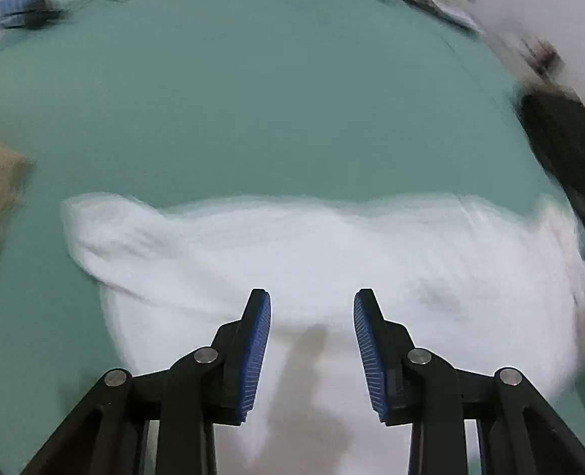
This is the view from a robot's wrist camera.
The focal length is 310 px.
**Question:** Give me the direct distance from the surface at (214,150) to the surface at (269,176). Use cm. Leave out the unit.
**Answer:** 5.2

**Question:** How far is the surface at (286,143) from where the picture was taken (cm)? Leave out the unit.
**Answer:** 27.5

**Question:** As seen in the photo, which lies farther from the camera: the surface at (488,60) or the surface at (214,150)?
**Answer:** surface at (488,60)

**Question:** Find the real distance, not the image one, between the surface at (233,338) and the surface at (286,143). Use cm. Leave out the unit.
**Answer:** 21.8

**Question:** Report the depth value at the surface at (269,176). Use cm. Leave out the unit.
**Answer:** 24.9

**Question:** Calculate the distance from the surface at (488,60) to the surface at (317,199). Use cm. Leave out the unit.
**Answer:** 102.9

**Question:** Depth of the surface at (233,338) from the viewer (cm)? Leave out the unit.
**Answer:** 9.1

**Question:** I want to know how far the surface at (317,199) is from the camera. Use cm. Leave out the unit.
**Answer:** 25.1

